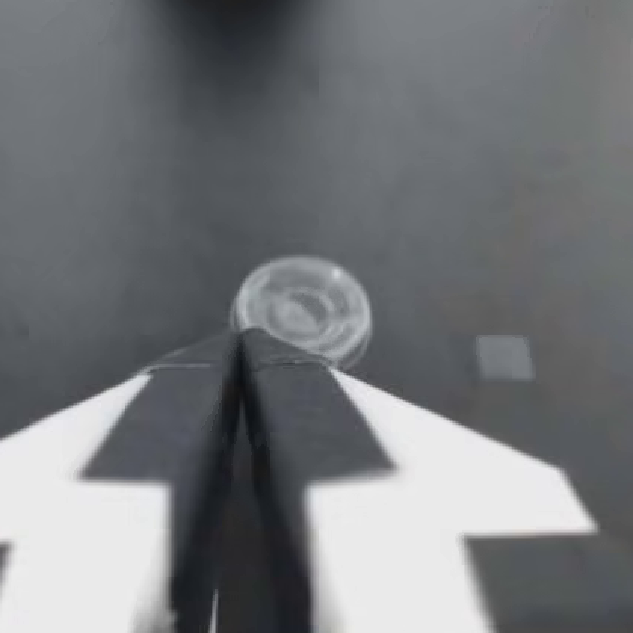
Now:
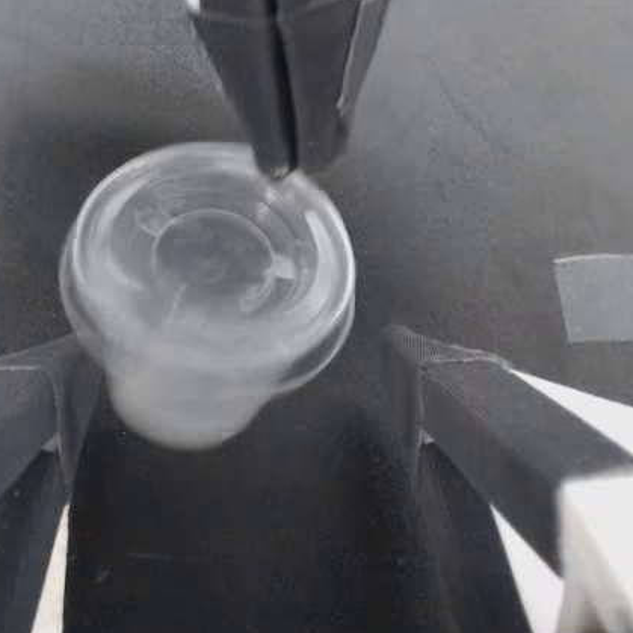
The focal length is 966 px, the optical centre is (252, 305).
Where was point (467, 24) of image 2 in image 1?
[433, 219]
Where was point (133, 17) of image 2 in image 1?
[253, 207]
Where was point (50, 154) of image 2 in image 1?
[210, 272]
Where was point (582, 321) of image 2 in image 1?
[491, 365]
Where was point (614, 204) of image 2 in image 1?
[510, 311]
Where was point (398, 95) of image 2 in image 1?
[395, 252]
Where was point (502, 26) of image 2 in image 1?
[452, 220]
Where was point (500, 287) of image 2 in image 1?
[447, 348]
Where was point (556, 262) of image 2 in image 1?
[478, 337]
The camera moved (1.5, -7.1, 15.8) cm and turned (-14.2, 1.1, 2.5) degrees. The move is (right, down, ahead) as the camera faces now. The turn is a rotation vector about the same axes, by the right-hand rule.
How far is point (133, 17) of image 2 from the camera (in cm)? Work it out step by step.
In image 1: (253, 207)
Lens distortion: small
With the camera's turn undone = (253, 207) rotated by (14.2, -1.1, -2.5) degrees = (224, -46)
Disparity in x = 224 - 133 = 91 px
Pixels from centre = 224 - 252 = -28 px
Depth = (focal length * move right - pixels from centre * move ahead) / disparity = (966 * 1.5 - (-28) * 15.8) / 91 = (1449 - (-442.4)) / 91 = 1891.4 / 91 = 20.8 cm
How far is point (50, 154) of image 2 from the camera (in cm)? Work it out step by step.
In image 1: (210, 272)
Lens distortion: small
With the camera's turn undone = (210, 272) rotated by (14.2, -1.1, -2.5) degrees = (182, 27)
Disparity in x = 182 - 50 = 132 px
Pixels from centre = 182 - 252 = -70 px
Depth = (focal length * move right - pixels from centre * move ahead) / disparity = (966 * 1.5 - (-70) * 15.8) / 132 = (1449 - (-1106)) / 132 = 2555 / 132 = 19.4 cm
